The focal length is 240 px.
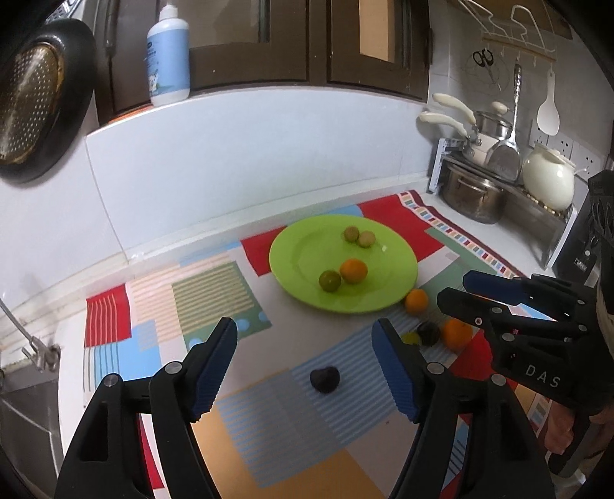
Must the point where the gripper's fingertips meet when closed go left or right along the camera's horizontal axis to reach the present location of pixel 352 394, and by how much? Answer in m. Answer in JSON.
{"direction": "right", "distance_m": 0.048}

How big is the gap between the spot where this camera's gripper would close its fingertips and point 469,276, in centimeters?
13.7

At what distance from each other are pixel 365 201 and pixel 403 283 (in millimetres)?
236

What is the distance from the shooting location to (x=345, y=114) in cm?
35.2

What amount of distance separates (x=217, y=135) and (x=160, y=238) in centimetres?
17.4

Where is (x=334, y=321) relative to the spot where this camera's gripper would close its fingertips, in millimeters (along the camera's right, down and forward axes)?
(36, 38, 144)

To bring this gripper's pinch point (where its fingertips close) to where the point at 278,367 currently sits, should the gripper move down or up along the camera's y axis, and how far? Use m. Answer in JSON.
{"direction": "down", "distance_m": 0.077}

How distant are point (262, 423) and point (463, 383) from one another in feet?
0.609

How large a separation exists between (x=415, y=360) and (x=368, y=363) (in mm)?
170

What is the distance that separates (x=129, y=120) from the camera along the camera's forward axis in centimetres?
19.5

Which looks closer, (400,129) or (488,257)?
(488,257)

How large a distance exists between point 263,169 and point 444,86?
1.847 ft

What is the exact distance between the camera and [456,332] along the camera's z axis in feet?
0.718

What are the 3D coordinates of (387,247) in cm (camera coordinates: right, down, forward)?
(13.5, -2.0, 36.6)

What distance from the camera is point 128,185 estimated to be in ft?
0.794

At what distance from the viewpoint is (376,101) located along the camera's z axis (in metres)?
0.360

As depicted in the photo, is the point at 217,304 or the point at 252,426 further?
the point at 217,304

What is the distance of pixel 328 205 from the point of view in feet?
1.421

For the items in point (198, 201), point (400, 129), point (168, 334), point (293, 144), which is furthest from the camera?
point (400, 129)

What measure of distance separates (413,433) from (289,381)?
0.138 meters

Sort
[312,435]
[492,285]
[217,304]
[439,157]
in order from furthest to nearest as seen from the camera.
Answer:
[439,157] → [217,304] → [312,435] → [492,285]

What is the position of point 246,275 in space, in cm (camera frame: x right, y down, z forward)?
(-8.3, 2.2, 33.4)

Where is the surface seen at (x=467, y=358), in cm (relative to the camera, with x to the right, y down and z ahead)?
(19.9, 12.0, 21.8)

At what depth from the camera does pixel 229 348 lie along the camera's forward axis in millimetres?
99

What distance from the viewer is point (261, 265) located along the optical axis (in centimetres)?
34.9

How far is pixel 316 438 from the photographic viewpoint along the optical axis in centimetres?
16.9

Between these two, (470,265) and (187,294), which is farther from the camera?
(470,265)
